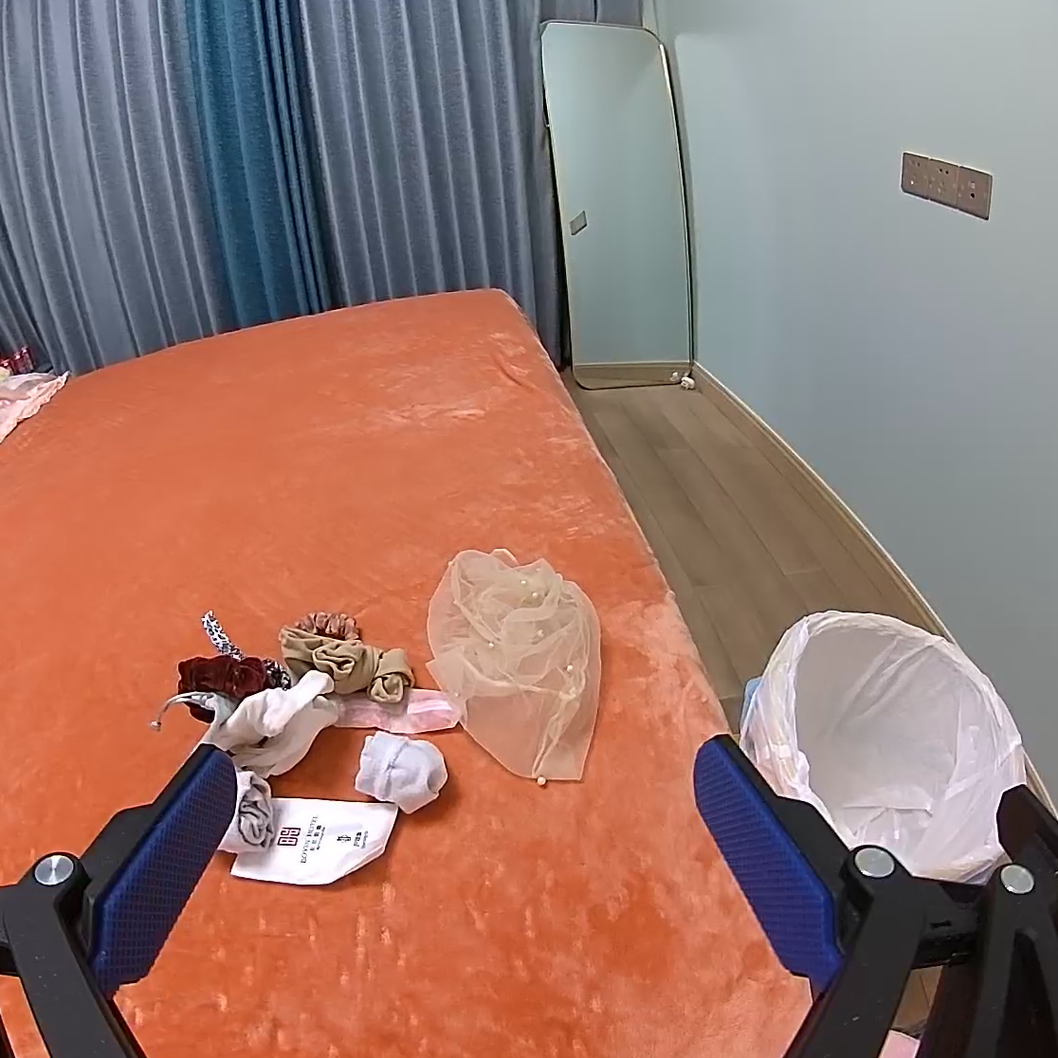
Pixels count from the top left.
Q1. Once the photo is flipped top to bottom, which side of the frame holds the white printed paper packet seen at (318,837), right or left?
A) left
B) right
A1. A

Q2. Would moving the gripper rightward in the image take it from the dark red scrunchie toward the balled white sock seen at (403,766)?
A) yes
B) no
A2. A

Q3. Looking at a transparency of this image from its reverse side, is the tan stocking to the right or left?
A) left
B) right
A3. B

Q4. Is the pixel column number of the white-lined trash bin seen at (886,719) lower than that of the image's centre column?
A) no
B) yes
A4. A

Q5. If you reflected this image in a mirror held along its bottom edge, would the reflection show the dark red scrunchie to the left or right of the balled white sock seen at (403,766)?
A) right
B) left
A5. B

